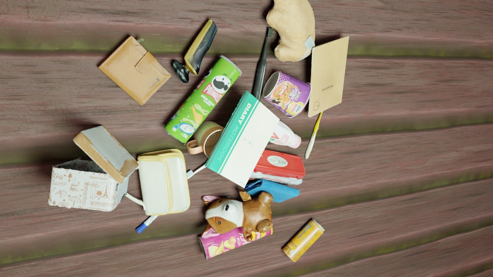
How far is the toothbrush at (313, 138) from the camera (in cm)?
108.6
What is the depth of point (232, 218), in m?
0.912
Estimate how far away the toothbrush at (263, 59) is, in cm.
95.3
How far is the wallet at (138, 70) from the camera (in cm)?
83.0
